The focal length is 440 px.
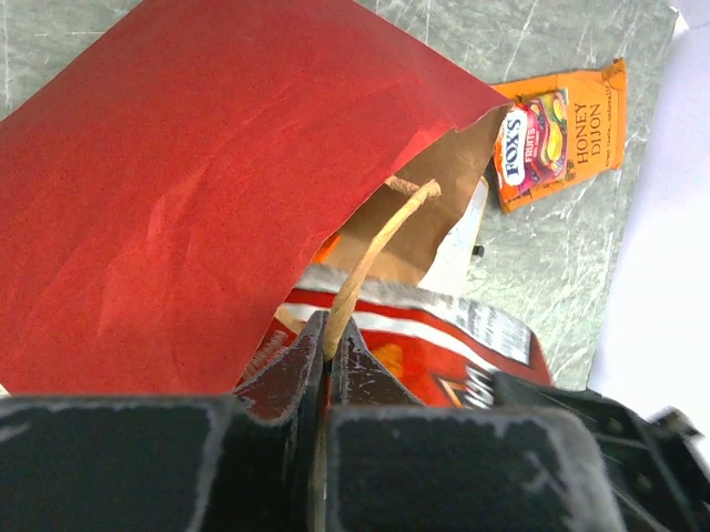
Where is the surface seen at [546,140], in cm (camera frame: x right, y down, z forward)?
(26.3, -17.6, 58.9)

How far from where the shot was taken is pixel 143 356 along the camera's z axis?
189mm

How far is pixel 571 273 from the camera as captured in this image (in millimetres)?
748

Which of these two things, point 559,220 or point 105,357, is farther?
point 559,220

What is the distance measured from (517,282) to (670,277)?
1.094ft

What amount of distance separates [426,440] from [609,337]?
98.7 centimetres

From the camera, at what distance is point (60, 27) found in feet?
1.12

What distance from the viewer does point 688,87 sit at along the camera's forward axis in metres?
0.78

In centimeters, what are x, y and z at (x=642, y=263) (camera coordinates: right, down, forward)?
(55.2, -1.1, 82.1)

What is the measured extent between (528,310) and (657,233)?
0.33m

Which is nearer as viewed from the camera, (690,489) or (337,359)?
(337,359)

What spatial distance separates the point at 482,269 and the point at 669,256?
417mm

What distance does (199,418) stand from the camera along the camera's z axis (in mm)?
34

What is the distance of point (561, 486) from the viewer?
0.03 meters

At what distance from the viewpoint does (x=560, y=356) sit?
78.1 centimetres

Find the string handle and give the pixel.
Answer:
[377, 249]

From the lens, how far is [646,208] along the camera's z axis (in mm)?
824

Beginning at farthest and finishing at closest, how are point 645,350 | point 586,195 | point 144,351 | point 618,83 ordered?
point 645,350
point 586,195
point 618,83
point 144,351
